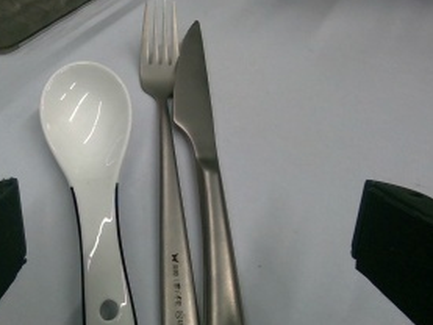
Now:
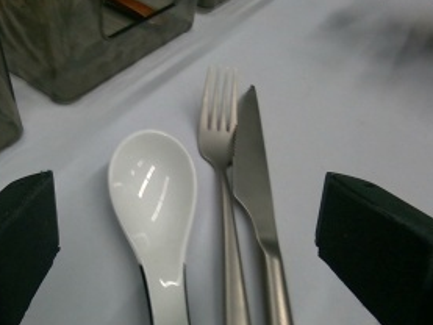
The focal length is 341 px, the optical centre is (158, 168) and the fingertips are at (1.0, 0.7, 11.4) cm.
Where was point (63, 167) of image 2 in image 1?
[0, 111]
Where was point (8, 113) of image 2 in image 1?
out of view
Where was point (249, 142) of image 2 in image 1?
[190, 71]
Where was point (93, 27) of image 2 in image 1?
out of view
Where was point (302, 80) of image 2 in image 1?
[249, 14]
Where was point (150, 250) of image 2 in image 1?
[82, 173]
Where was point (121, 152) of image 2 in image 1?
[52, 83]
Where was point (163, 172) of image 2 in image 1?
[96, 97]
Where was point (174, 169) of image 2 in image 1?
[107, 94]
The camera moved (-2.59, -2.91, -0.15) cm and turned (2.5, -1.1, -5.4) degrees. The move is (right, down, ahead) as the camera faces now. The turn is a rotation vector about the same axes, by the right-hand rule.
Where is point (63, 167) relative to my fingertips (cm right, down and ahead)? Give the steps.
Same point in image 1: (0, 111)
Lens distortion: small
Without the rotation = (0, 111) rotated by (-2.5, 1.1, 5.4) degrees = (14, 113)
Parallax in y = 113 − 167 = -54 px
Pixels from centre = 113 − 168 = -55 px
Depth = (focal length × move down − pixels from centre × move ahead) ÷ parallax = (341 × (-2.91) − (-55) × (-0.15)) ÷ (-54) = (-992.31 − 8.25) ÷ (-54) = -1000.56 ÷ (-54) = 18.5 cm
Right of the camera = (x − centre x) × depth ÷ focal length = (63 − 158) × 18.5 ÷ 341 = -5.2 cm
Down from the camera = (y − centre y) × depth ÷ focal length = (167 − 168) × 18.5 ÷ 341 = -0.1 cm
From the fingertips = (right, down, depth) − fingertips = (-5.2, -0.1, 18.5) − (1.0, 0.7, 11.4) = (-6.2, -0.8, 7.1) cm
Between the fingers? no
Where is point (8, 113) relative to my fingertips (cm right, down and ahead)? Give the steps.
Same point in image 1: out of view, so can't triangulate
Depth ≈ 17.3 cm
Right of the camera = (x − centre x) × depth ÷ focal length = (8 − 158) × 17.3 ÷ 341 = -7.6 cm
Down from the camera = (y − centre y) × depth ÷ focal length = (113 − 168) × 17.3 ÷ 341 = -2.8 cm
From the fingertips = (right, down, depth) − fingertips = (-7.6, -2.8, 17.3) − (1.0, 0.7, 11.4) = (-8.6, -3.5, 5.9) cm
Between the fingers? no
